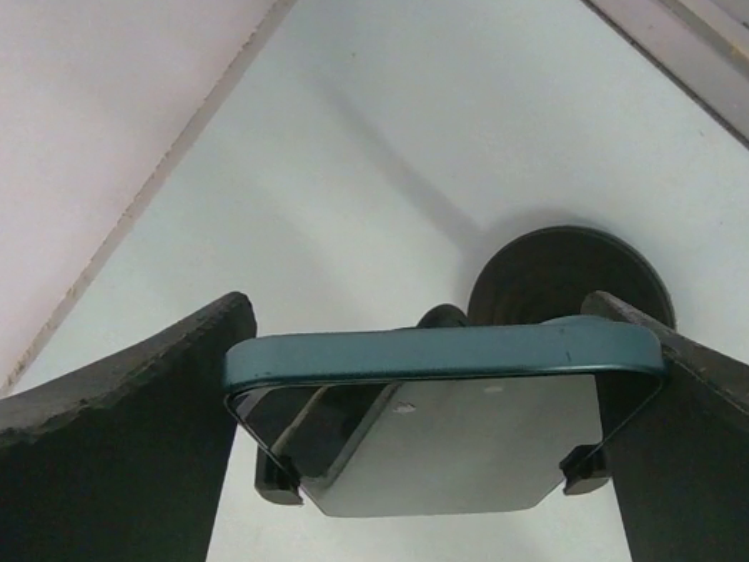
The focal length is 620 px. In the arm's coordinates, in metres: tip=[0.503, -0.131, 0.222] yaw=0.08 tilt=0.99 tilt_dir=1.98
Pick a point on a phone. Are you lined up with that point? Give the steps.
Phone: at (442, 356)
Going straight down, the gripper lands at: (413, 307)
Gap right in the picture: about 0.028 m
Gap up in the picture: about -0.002 m
Picture right, in the arm's axes = (cos(yaw), sin(yaw)) = (cos(0.08), sin(0.08)) = (0.997, 0.080)
Picture up, in the arm's axes = (-sin(yaw), cos(yaw)) = (-0.080, 0.997)
Move = gap right * picture right + gap up * picture up = 0.028 * (0.997, 0.080) + (-0.002) * (-0.080, 0.997) = (0.028, 0.000) m
New position = tip + move = (0.503, -0.131) + (0.028, 0.000) = (0.531, -0.131) m
Distance to move = sqrt(0.028^2 + 0.000^2) = 0.028 m
Lined up (within 0.02 m)? 0.028 >= 0.02, so no
